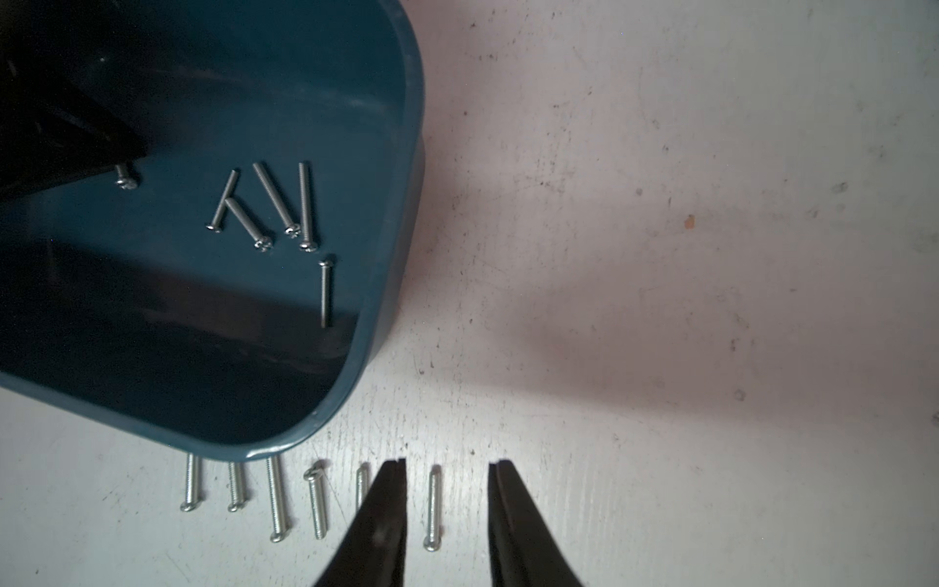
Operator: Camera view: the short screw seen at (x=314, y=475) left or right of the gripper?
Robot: Left.
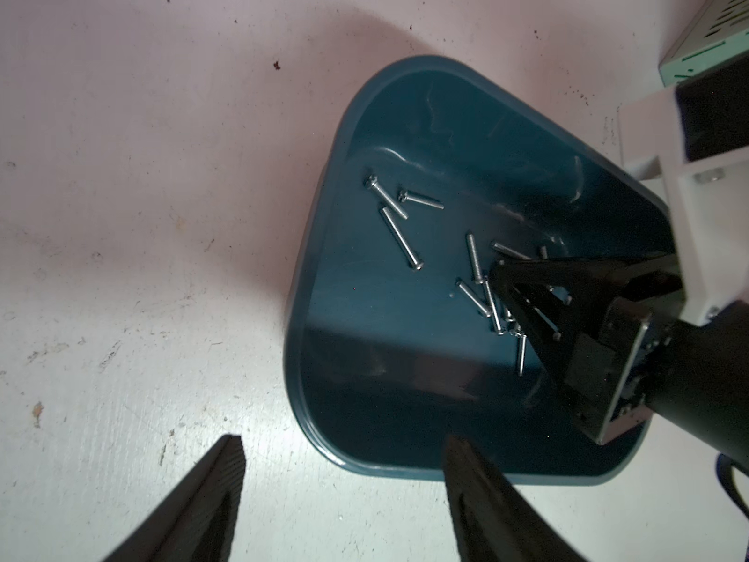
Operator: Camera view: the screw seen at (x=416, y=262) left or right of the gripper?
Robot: Right.
